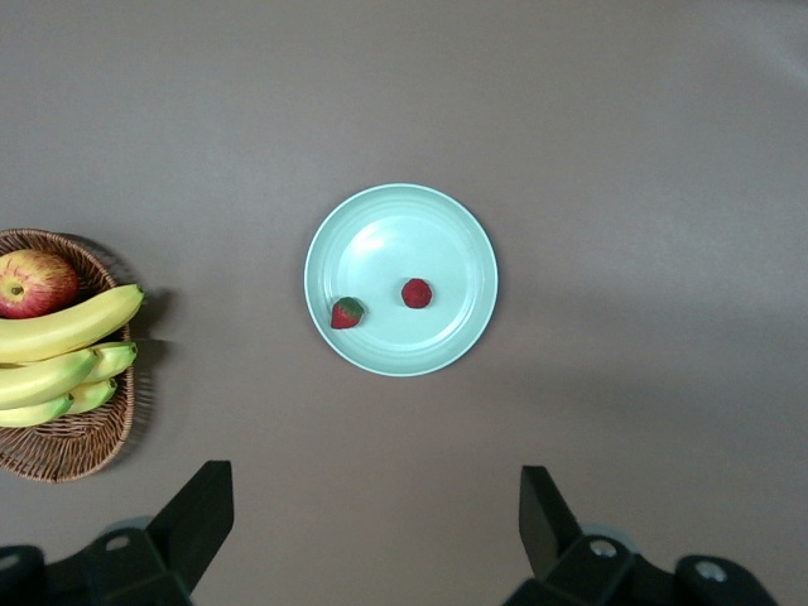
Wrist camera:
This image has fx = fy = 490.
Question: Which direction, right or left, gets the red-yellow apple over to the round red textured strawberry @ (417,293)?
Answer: right

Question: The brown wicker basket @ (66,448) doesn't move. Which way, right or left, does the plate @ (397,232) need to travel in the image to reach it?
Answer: left

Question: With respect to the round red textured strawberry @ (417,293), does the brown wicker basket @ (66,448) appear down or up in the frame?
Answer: down

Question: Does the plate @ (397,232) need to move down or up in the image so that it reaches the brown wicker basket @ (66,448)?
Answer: down

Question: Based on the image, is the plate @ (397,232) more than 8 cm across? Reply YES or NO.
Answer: YES

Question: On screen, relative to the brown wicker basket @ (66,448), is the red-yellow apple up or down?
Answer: up

